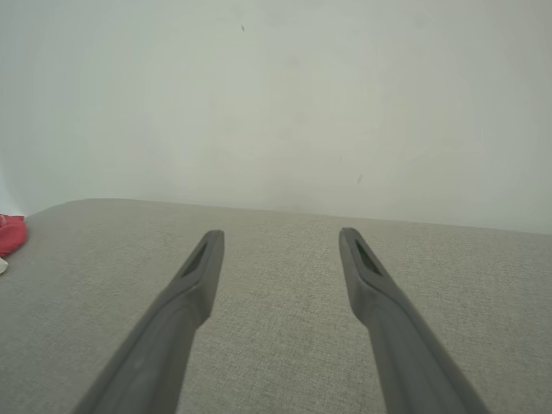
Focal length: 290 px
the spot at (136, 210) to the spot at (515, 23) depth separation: 12.5 cm
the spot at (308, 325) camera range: 20.1 cm
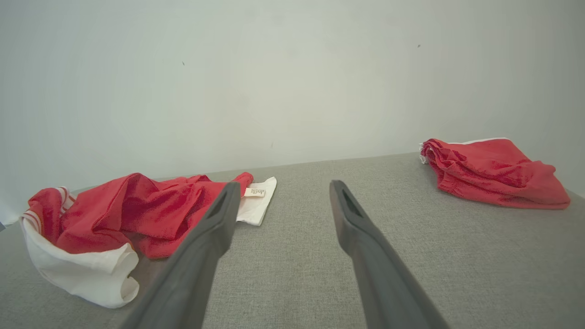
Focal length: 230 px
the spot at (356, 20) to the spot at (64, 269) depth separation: 27.9 cm
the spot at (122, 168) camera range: 71.9 cm
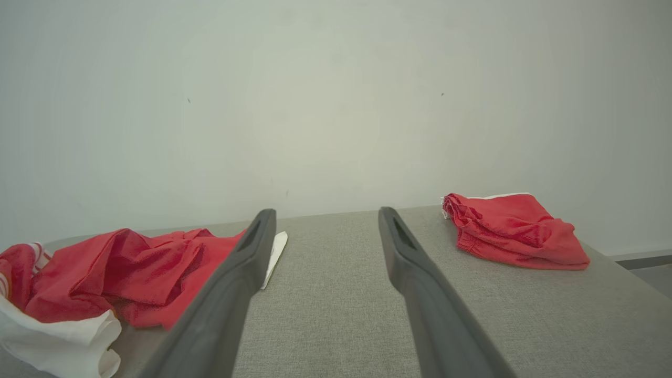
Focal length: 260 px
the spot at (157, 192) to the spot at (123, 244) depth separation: 39.5 cm
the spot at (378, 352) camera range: 22.8 cm
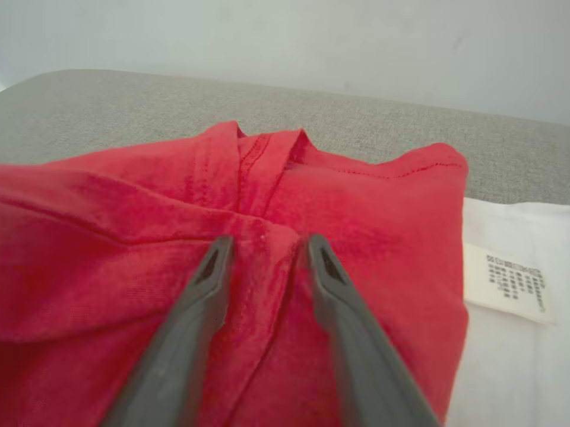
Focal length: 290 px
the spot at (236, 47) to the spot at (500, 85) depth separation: 10.5 cm
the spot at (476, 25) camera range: 29.7 cm
